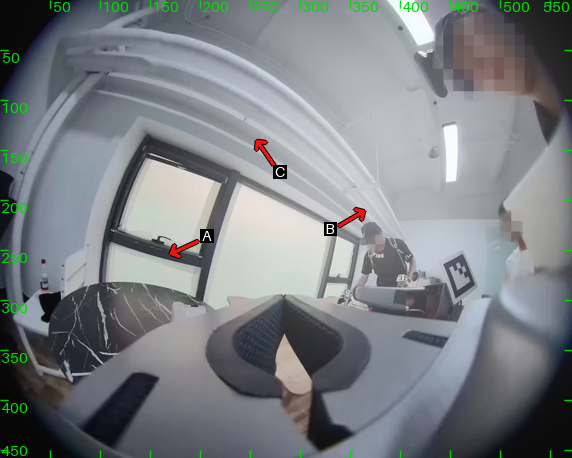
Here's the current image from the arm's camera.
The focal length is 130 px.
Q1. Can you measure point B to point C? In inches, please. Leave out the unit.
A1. 68.0

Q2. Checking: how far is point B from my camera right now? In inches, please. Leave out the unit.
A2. 73.3

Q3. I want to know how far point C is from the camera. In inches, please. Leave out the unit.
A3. 41.4

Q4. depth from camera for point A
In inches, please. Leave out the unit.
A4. 36.1

